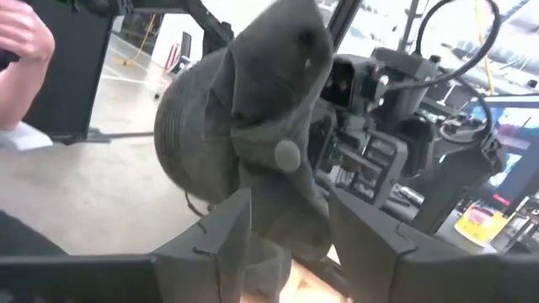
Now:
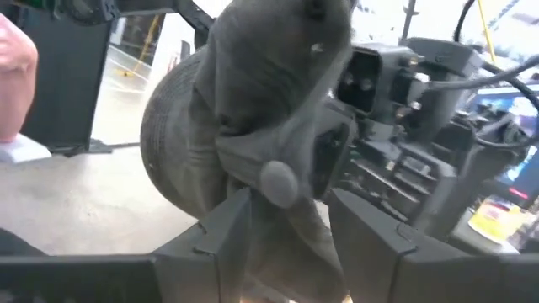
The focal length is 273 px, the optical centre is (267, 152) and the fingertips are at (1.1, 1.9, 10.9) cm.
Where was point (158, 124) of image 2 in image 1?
[172, 121]
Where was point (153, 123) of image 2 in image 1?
[167, 120]
